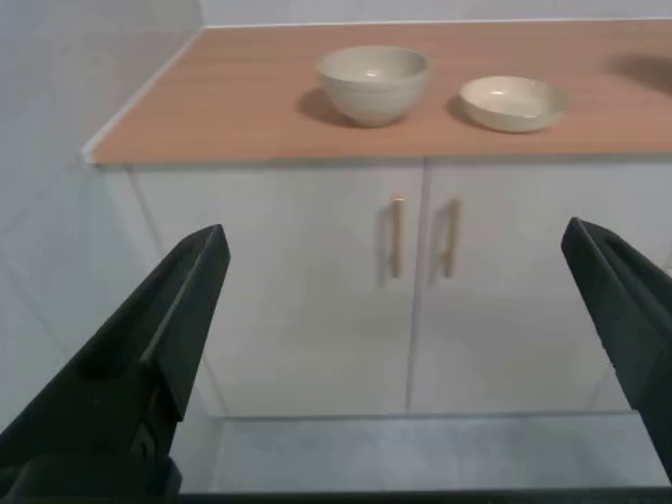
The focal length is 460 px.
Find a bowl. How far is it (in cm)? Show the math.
Pixel: (375, 84)
Edges: (321, 86), (424, 86)
Apparent size = 424 - 321 = 103 px
Real size ≈ 12.4 cm
Depth = focal length × real size / apparent size = 460 × 12.4 / 103 = 55.4 cm
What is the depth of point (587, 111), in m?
0.61
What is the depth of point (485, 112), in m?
0.56
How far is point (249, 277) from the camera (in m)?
0.71
